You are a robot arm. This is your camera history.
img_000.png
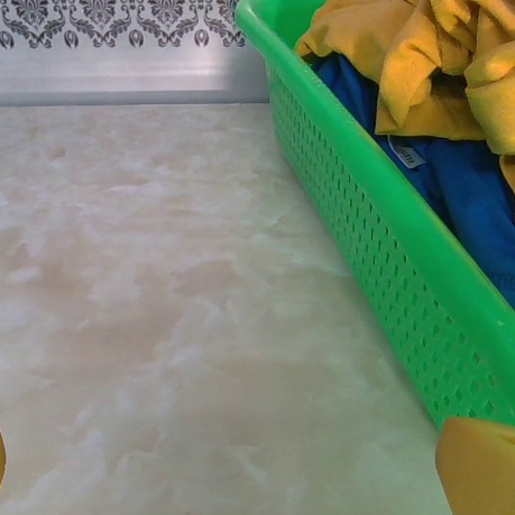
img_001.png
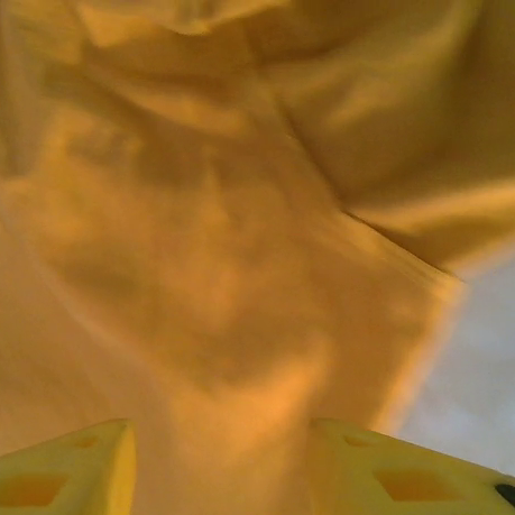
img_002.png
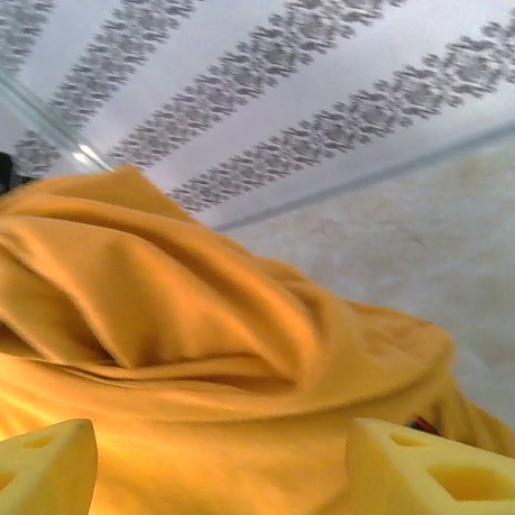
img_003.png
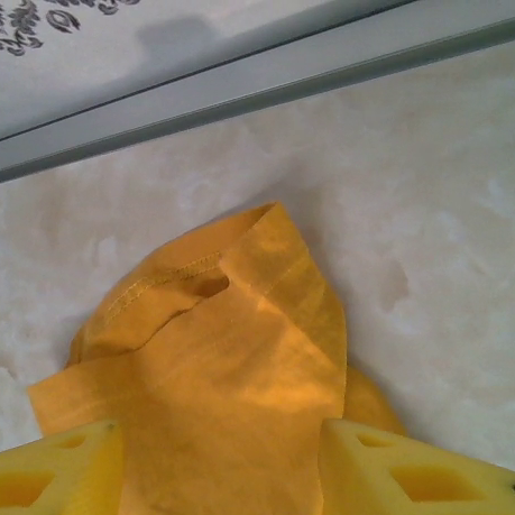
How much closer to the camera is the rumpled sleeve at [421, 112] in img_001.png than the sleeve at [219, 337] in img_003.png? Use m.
0.043m
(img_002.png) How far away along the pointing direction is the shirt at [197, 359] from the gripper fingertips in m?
Approx. 0.067m
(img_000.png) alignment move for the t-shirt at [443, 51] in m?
Right by 0.097m / up by 0.077m
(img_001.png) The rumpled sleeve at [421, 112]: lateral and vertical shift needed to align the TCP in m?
Right by 0.068m / up by 0.057m
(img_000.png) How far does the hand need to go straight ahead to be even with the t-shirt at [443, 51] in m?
Approx. 0.142m
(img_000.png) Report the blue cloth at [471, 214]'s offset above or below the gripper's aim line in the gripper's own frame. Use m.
Up by 0.006m
